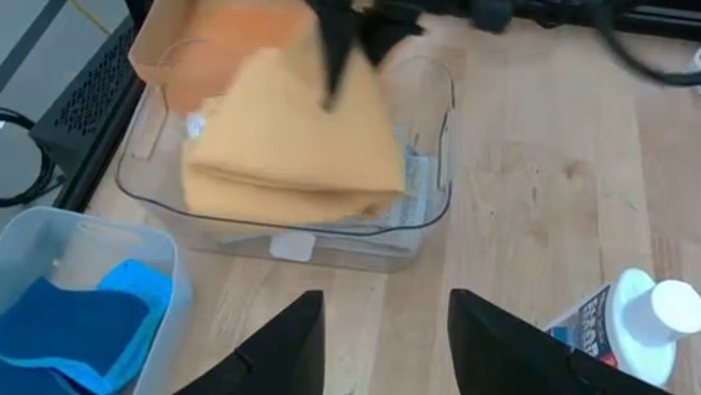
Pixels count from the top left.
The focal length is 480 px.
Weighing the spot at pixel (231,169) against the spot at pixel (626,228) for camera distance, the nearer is the spot at pixel (231,169).
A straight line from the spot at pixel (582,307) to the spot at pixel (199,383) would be 30.6 cm long.
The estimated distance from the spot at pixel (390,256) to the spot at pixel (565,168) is 20.7 cm.
